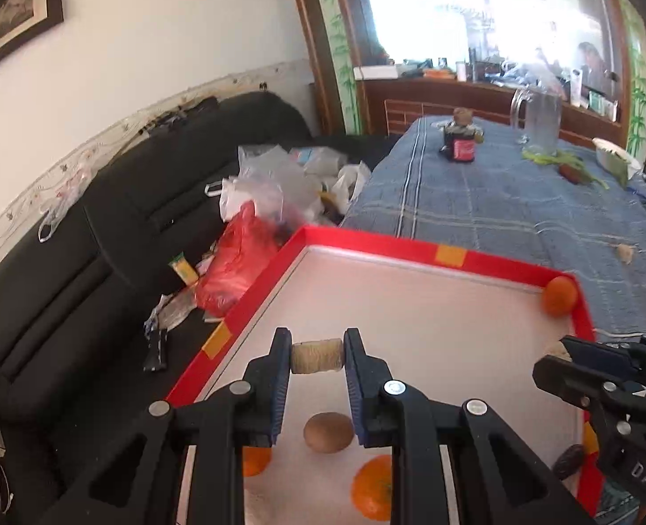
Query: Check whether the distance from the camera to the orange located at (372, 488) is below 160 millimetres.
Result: Yep
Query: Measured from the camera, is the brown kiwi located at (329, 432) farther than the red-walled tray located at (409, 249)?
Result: Nope
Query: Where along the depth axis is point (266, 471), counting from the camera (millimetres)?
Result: 115 millimetres
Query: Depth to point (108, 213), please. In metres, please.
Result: 0.638 metres
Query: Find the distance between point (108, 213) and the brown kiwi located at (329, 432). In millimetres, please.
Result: 872 millimetres
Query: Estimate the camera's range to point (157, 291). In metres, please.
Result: 0.735 metres
